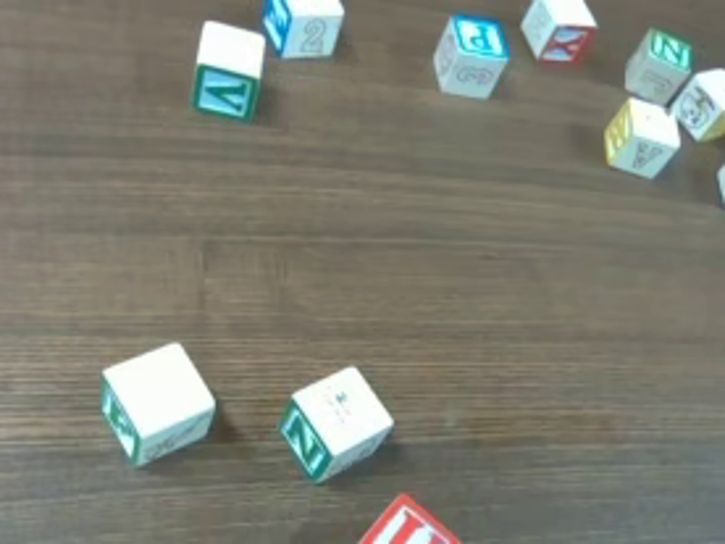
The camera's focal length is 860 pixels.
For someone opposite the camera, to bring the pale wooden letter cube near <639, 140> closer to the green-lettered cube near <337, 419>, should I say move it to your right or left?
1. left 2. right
2

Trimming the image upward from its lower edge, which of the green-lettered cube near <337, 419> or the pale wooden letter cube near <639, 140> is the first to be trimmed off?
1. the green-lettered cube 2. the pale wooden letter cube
1

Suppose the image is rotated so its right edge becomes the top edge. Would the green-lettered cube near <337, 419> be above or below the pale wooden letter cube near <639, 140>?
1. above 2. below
2

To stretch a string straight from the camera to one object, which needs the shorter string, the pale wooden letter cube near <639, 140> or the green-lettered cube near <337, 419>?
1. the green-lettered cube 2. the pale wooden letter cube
1

